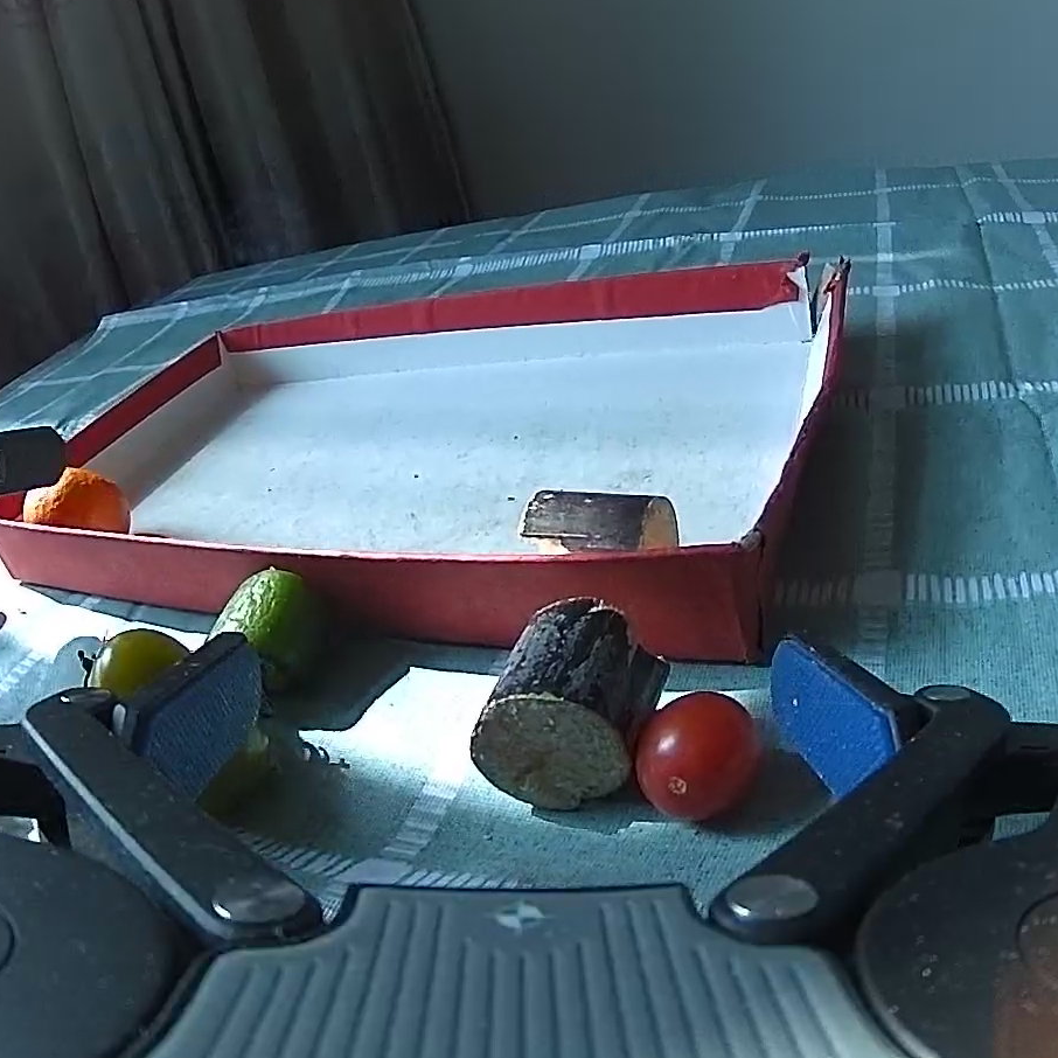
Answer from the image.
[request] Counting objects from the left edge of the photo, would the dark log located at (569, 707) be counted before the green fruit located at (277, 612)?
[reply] No
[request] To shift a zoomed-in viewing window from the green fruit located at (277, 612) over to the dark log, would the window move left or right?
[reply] Right
